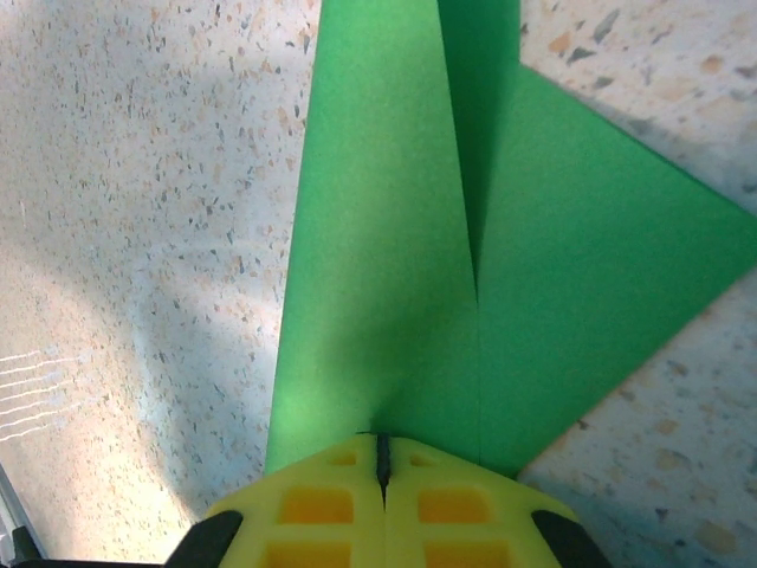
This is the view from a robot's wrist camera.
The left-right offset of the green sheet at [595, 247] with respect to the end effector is 3 cm right.
